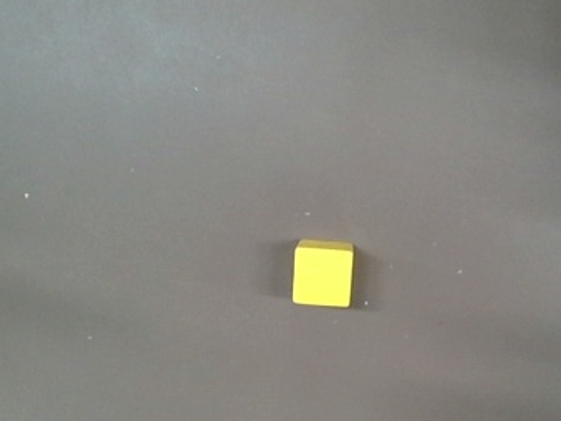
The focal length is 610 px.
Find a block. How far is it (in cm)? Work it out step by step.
Pixel: (323, 273)
Edges: (320, 305), (325, 240)
Span in the image = sqrt((325 - 320)**2 + (305 - 240)**2) = 65 px
Real span ~ 5.7 cm
Depth = focal length * real span / span in the image = 610 * 5.7 / 65 = 53.5 cm
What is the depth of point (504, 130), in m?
0.54
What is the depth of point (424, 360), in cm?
58.3
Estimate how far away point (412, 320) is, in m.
0.58
